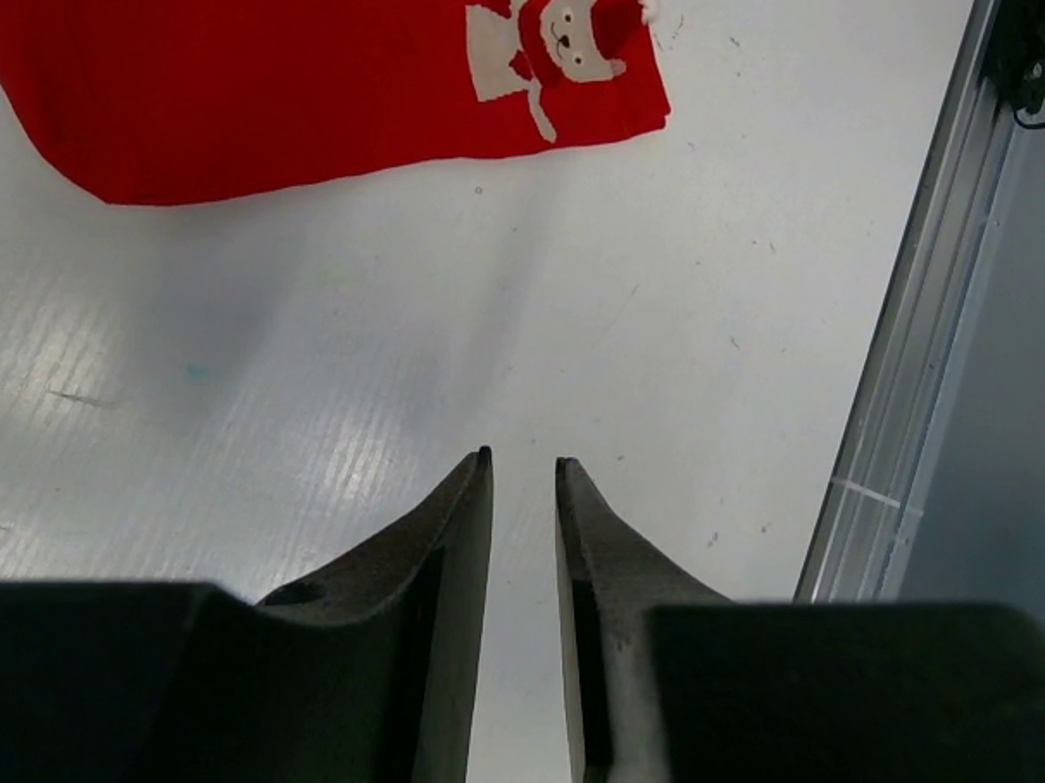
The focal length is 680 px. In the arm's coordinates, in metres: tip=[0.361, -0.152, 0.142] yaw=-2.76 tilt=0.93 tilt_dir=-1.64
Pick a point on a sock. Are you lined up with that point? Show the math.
Sock: pixel (166, 87)
Spot straight below the gripper: (365, 410)
Offset right in the image ≈ -0.066 m
Offset up in the image ≈ 0.107 m
Image right, in the arm's axes = (cos(yaw), sin(yaw)) = (cos(-2.76), sin(-2.76)) = (-0.928, -0.372)
Image up, in the arm's axes = (-sin(yaw), cos(yaw)) = (0.372, -0.928)
Move = offset right × image right + offset up × image up = -0.066 × (-0.928, -0.372) + 0.107 × (0.372, -0.928) = (0.101, -0.075) m
Goal = tip + move = (0.361, -0.152) + (0.101, -0.075) = (0.462, -0.227) m
Distance to move = √(0.101² + (-0.075)²) = 0.126 m
Lined up (within 0.02 m)? 0.126 ≥ 0.02, so no
